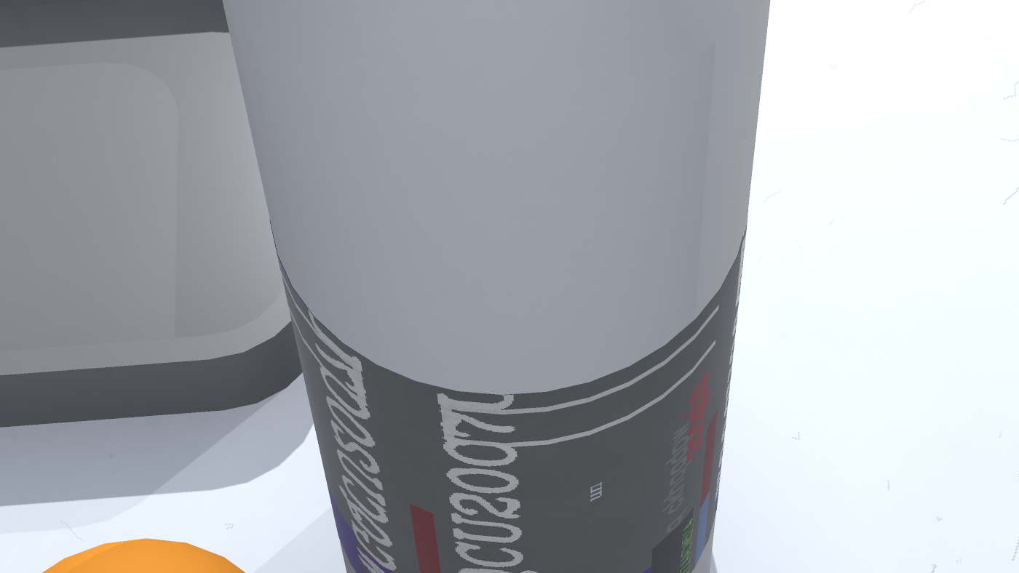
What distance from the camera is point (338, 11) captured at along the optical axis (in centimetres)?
31.3

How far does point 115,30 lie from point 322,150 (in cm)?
30.4

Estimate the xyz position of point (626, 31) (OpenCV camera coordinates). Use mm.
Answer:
(17, -36, 313)

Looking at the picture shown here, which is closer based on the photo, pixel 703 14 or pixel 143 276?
pixel 703 14

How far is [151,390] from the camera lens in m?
0.548

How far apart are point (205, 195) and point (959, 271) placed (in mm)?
201

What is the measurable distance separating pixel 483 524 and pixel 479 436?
0.035 metres

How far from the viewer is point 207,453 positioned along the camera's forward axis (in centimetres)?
55.2

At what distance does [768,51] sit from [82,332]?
20.4 cm

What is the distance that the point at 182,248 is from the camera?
58.2 cm

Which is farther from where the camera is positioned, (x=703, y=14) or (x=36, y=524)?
(x=36, y=524)

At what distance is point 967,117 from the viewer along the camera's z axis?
601 mm

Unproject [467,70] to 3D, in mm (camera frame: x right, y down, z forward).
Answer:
(-6, -31, 311)

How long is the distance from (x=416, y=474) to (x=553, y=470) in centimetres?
2.7

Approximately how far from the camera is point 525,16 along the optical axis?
30.7 cm

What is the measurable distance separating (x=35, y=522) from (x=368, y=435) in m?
0.162

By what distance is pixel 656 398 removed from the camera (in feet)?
1.308

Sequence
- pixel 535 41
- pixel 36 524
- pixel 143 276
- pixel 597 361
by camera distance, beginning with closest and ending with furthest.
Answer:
pixel 535 41, pixel 597 361, pixel 36 524, pixel 143 276

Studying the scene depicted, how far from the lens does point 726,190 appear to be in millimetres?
364

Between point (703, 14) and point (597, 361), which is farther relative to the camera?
point (597, 361)

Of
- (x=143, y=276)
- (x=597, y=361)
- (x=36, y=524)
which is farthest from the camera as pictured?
(x=143, y=276)

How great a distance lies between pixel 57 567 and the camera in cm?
47.2

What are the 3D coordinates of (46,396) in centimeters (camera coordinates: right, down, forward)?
(-11.5, 2.7, 54.7)
